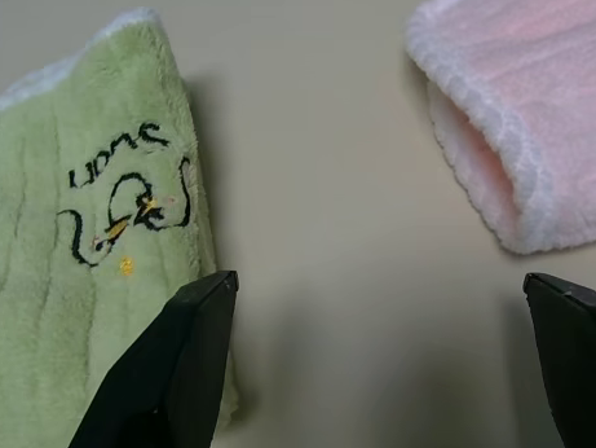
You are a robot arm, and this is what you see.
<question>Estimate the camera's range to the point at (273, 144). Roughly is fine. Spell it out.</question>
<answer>twenty-two centimetres</answer>
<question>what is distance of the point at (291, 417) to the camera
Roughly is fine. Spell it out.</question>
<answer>sixteen centimetres</answer>
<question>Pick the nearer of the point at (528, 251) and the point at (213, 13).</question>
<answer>the point at (528, 251)</answer>
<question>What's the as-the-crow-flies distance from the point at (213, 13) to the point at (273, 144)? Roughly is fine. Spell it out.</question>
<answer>ten centimetres</answer>
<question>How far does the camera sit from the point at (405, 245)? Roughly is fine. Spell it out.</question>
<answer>seventeen centimetres</answer>
